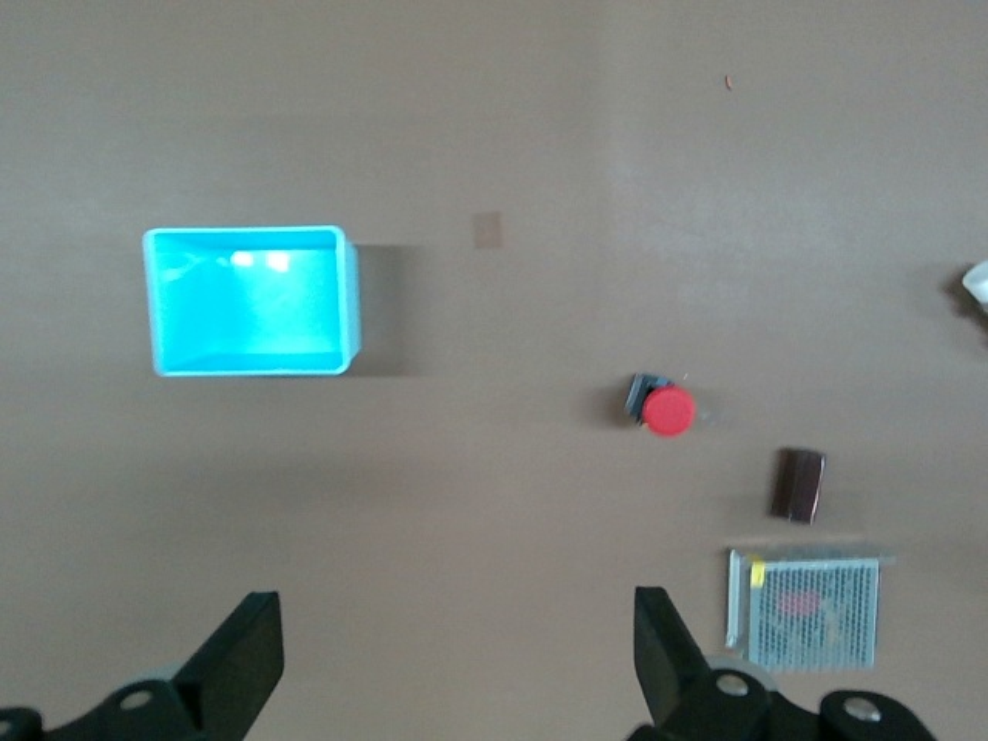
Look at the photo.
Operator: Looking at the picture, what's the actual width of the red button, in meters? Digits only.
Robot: 0.040
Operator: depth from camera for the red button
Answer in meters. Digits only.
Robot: 0.453
